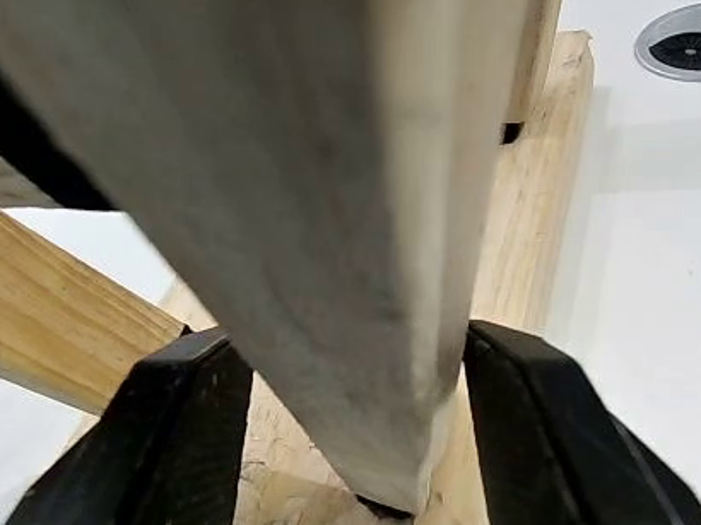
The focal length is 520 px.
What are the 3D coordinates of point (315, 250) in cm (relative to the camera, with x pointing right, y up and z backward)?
(-0.3, 0.1, -4.9)

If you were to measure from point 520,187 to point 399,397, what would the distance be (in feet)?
0.507

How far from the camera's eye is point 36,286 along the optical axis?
14.0 centimetres

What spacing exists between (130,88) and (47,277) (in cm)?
12.2

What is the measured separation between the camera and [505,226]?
194mm

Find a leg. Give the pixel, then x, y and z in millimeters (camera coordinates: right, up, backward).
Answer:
(335,202), at (-1, 5, -43)

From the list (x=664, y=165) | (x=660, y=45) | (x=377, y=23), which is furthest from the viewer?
(x=660, y=45)

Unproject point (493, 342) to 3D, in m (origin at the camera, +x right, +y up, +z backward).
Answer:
(0.022, -0.013, -0.079)

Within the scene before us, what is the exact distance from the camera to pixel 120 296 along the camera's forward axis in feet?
0.517

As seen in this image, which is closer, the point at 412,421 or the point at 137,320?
the point at 412,421

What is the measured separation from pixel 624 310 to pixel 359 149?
0.160 meters

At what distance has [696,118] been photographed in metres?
0.213

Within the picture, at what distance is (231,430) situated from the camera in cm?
8.3

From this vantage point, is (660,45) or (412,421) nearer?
(412,421)

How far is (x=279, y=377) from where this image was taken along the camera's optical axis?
74mm

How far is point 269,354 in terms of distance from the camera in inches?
2.65

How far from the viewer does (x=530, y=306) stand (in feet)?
0.560

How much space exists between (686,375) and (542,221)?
0.227 feet
